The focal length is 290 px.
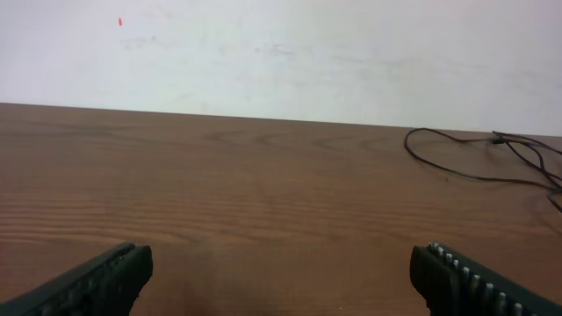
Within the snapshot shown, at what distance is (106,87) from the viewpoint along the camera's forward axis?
548mm

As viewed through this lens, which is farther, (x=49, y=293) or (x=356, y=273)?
(x=356, y=273)

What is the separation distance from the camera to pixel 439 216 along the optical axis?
401mm

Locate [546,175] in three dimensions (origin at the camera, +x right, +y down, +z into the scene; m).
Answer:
(0.510, 0.031, 0.547)

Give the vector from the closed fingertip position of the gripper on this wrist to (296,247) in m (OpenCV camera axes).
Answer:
(0.016, 0.066, 0.227)

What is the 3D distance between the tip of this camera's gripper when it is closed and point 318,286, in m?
0.21

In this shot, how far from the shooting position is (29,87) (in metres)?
0.53

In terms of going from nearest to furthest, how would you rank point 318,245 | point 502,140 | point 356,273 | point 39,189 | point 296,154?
1. point 356,273
2. point 318,245
3. point 39,189
4. point 296,154
5. point 502,140

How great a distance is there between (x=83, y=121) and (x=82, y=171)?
175 mm

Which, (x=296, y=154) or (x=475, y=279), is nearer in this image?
(x=475, y=279)

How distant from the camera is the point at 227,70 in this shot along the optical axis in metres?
0.56

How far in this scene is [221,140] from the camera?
20.19 inches

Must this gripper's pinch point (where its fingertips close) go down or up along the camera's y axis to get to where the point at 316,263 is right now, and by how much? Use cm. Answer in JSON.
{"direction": "down", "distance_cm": 7.9}

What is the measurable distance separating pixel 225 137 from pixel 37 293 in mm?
475

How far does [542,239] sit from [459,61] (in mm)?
391

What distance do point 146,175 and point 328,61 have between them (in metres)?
0.40

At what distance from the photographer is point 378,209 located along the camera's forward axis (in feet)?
1.31

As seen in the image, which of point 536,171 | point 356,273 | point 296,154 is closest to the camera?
point 356,273

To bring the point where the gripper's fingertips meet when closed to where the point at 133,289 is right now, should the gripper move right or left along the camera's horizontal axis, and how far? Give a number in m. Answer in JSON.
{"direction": "left", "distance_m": 0.047}

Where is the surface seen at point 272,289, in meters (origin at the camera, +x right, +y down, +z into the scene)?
(-0.010, 0.125, 0.273)

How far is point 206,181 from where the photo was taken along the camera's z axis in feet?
1.34

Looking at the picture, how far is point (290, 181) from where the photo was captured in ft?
1.42

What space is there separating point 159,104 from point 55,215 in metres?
0.31

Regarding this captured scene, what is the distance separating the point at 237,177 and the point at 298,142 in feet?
0.54

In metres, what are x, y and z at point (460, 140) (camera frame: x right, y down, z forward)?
(0.406, -0.043, 0.647)

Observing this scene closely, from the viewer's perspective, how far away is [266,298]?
26.4 centimetres
